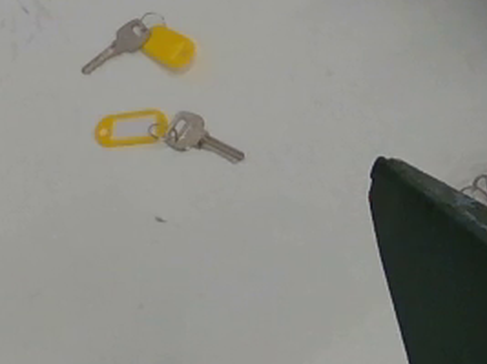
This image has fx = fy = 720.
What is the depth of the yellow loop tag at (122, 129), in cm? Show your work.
Real span ≈ 4.8 cm
Endpoints: (95, 134), (167, 123)
Span in the image = √((167 − 95)² + (134 − 123)²) = 73 px
Depth = focal length × real span / span in the image = 720 × 4.8 / 73 = 47.3 cm
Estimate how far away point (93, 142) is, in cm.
45.9
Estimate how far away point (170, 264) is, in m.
0.403
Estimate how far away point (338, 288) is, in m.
0.369
